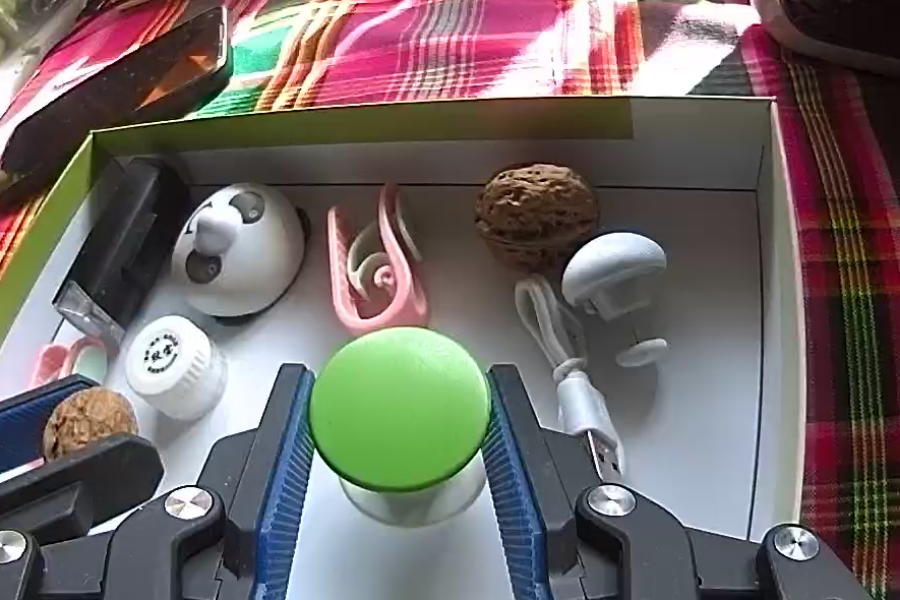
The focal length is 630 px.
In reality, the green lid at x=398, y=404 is 3.2 cm wide.
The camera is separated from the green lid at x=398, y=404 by 10.8 cm.
